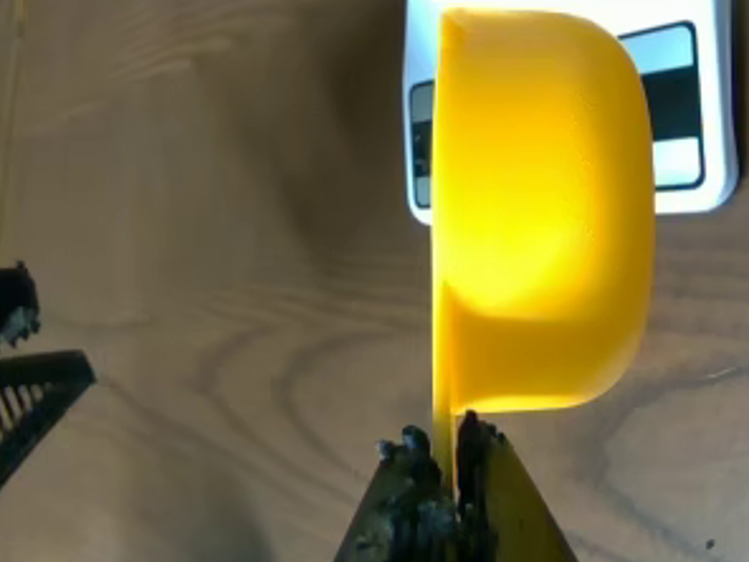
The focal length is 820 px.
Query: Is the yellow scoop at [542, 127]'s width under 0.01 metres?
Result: No.
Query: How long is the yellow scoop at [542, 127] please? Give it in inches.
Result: 2.0 inches.
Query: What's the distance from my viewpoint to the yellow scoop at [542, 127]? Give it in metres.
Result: 0.101 metres.
